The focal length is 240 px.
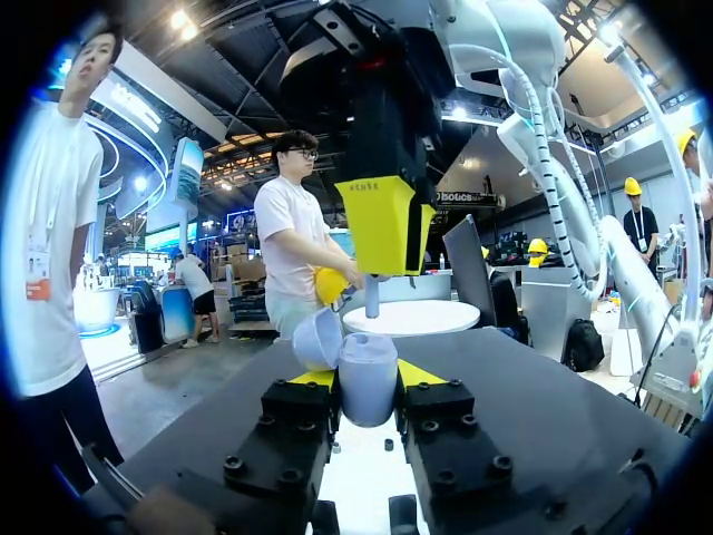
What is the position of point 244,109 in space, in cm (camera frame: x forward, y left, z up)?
(356.4, 259.3, 344.7)

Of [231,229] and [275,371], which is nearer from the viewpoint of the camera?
[275,371]

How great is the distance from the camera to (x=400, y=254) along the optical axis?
8.9 cm

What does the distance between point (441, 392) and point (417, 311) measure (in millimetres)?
1052

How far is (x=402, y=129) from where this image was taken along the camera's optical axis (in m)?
0.09

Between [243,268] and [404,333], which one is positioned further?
[243,268]

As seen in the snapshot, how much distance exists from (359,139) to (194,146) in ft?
13.26

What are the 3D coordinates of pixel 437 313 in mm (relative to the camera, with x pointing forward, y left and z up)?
(1013, -314, -184)

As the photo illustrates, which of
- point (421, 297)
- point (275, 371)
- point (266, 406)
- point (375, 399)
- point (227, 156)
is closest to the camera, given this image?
point (266, 406)

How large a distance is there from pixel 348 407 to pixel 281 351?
1.781 ft

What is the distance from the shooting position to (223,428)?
0.23 meters

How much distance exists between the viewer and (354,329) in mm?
871

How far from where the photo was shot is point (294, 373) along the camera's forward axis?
1.426 ft

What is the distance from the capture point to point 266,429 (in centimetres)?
6.1

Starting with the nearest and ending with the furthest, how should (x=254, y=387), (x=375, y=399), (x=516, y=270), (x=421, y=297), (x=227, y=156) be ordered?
(x=375, y=399)
(x=254, y=387)
(x=421, y=297)
(x=516, y=270)
(x=227, y=156)

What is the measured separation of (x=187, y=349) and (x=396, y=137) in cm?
344.5

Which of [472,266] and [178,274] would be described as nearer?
[472,266]

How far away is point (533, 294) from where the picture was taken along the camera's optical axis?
1.76 metres

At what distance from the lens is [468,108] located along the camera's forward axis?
110.34 inches

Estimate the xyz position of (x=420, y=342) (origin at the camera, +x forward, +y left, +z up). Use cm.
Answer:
(60.9, -14.5, -19.0)

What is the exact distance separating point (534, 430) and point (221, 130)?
4.84 m

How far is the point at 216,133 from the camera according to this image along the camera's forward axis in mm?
2919

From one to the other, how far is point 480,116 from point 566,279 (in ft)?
9.61
